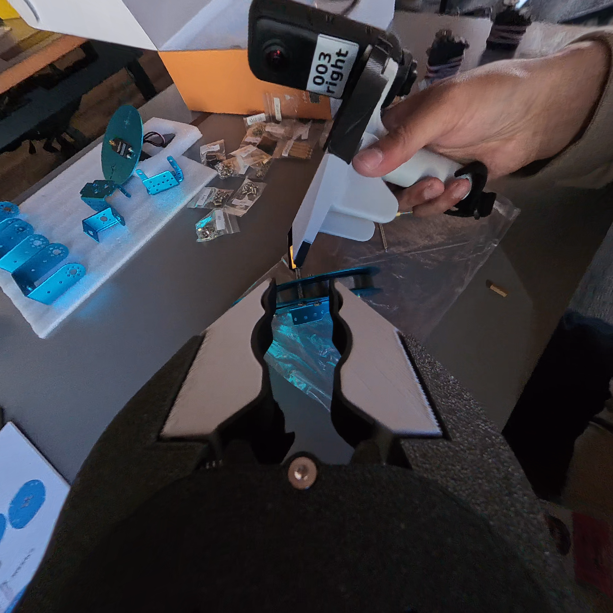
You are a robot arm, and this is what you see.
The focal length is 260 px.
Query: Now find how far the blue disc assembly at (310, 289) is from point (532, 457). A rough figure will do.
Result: 14 inches.
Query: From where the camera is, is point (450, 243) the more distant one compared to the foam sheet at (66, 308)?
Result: No.
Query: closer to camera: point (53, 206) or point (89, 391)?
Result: Point (89, 391).
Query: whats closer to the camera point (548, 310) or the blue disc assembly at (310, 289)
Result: The blue disc assembly at (310, 289).
